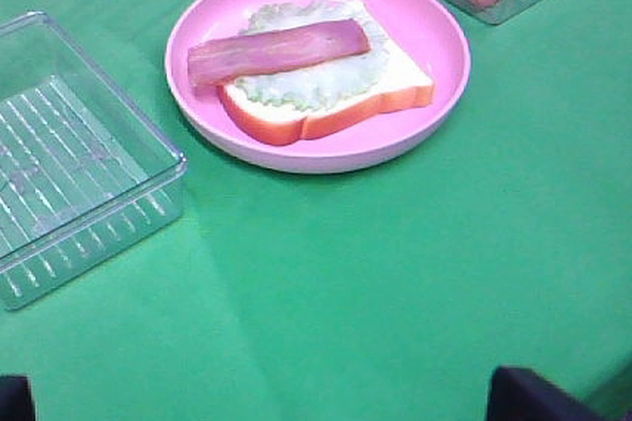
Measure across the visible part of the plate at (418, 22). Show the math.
Physical size ≈ 20.8 cm
Opposite edges: (166, 67), (468, 67)
Size in pixels = 468 - 166 = 302 px
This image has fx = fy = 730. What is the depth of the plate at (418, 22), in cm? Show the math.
Distance from the camera = focal length * physical size / size in pixels = 730 * 20.8 / 302 = 50.3 cm
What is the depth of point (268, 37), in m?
0.52
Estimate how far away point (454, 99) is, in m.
0.47
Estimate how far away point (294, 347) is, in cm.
40.3
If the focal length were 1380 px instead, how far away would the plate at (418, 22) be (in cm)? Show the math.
Distance from the camera = focal length * physical size / size in pixels = 1380 * 20.8 / 302 = 95.0 cm
